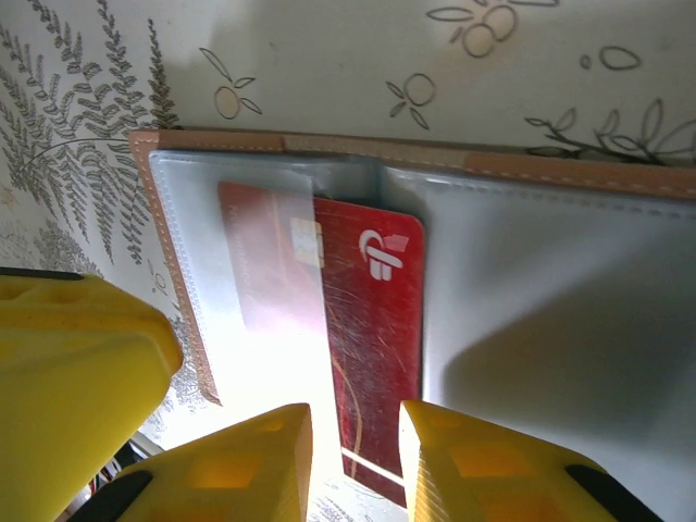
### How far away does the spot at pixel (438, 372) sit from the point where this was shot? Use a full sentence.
The spot at pixel (438, 372) is at a depth of 3.6 inches.

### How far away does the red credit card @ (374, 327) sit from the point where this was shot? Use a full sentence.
The red credit card @ (374, 327) is at a depth of 3.7 inches.

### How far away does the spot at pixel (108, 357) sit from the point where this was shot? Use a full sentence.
The spot at pixel (108, 357) is at a depth of 3.2 inches.

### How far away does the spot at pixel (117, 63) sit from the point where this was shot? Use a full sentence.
The spot at pixel (117, 63) is at a depth of 4.8 inches.

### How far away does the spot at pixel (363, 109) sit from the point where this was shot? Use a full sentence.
The spot at pixel (363, 109) is at a depth of 3.3 inches.

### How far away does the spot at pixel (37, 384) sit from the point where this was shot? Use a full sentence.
The spot at pixel (37, 384) is at a depth of 2.8 inches.

